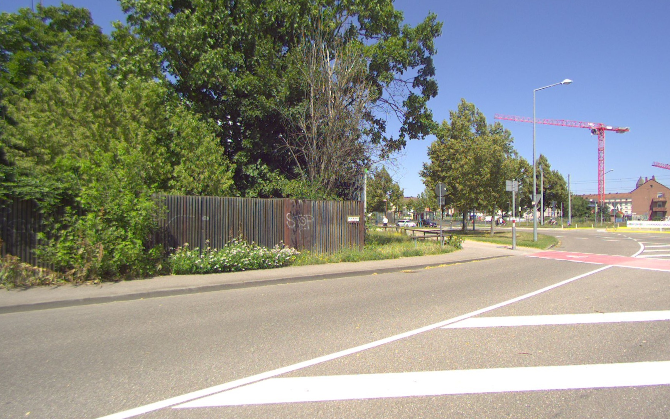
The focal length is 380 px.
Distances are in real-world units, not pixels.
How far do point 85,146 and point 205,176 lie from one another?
3101 millimetres

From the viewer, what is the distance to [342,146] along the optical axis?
14.5 meters

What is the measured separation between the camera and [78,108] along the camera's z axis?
10059 mm

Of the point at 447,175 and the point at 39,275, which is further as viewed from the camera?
the point at 447,175

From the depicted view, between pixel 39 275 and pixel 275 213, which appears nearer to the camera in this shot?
pixel 39 275

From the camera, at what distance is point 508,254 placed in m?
15.3

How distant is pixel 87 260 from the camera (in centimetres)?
826

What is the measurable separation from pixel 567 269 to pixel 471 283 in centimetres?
416

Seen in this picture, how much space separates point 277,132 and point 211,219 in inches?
354

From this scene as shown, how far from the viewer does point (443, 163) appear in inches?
1500

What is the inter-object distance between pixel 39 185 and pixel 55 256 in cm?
157

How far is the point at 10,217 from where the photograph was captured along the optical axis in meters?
8.45

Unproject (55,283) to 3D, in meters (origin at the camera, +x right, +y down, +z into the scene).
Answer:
(-5.81, 1.47, 7.99)

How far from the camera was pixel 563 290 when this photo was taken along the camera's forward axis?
7657 mm

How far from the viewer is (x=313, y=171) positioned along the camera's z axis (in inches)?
570

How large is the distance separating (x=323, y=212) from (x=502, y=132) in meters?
22.2

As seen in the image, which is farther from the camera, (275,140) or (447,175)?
(447,175)

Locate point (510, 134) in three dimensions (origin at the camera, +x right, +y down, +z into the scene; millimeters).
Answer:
(13704, -5640, 29433)

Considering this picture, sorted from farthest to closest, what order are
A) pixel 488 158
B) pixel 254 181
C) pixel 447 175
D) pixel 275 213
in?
pixel 447 175 → pixel 488 158 → pixel 254 181 → pixel 275 213

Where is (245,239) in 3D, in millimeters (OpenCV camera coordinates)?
(-2736, 864, 11597)

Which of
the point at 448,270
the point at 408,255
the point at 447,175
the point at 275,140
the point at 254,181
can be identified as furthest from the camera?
the point at 447,175

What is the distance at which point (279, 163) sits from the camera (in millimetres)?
16409

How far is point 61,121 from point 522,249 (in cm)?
1825
